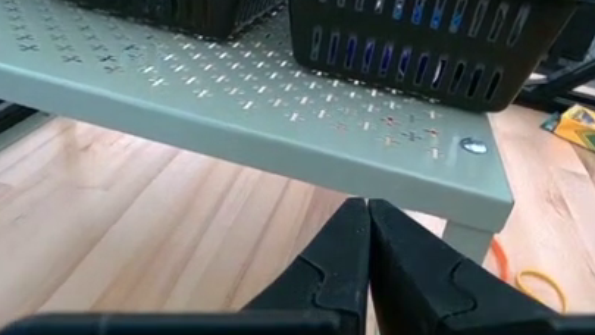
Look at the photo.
Give an estimate of the distance between the spot at pixel <301, 52> and the spot at pixel <301, 84>. In mm, please. Roughly is fine. Write numbers in words.
Fourteen millimetres
Is it the case that the spot at pixel <250, 110> lies farther from the camera than the spot at pixel <514, 216>? Answer yes or no.
No
Of the spot at pixel <300, 293> and the spot at pixel <301, 84>, which has the smaller depth?
The spot at pixel <300, 293>
Looking at this photo, what's the depth of the spot at pixel <431, 203>? In mm, please. Roughly is fine. Write numbers in words.
One hundred forty-two millimetres
how far is the spot at pixel <250, 110> from the spot at pixel <403, 78> in real life
In mm, please. Roughly is fine. Write numbers in words.
Sixty-four millimetres
